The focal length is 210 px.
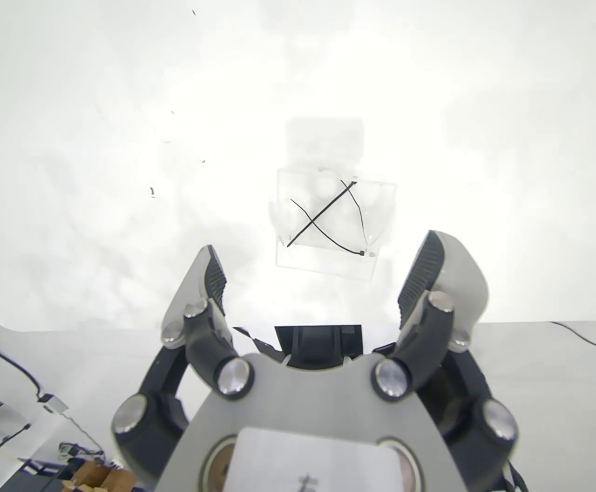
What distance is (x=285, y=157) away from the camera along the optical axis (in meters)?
0.20

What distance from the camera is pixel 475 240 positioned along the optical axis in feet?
0.69

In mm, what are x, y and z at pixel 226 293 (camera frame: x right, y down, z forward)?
(-124, 88, 287)

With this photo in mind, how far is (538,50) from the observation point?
145 mm

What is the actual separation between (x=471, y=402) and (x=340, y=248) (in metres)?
0.17

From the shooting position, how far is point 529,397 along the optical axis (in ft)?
4.09

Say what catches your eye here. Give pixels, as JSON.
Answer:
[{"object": "clear tray", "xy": [326, 267]}]

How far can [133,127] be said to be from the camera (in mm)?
206

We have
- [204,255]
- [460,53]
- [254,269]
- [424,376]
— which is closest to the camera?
[424,376]

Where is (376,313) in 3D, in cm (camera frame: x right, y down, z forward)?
(7.9, 10.8, 26.7)

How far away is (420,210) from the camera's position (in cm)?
20.5

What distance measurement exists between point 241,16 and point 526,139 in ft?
0.80

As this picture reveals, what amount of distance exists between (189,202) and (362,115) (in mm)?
203

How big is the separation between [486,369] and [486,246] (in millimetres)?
1498

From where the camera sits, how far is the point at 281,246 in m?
0.24

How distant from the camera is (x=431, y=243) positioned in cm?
9.6

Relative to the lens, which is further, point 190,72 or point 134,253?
point 134,253

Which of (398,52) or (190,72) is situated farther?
(190,72)
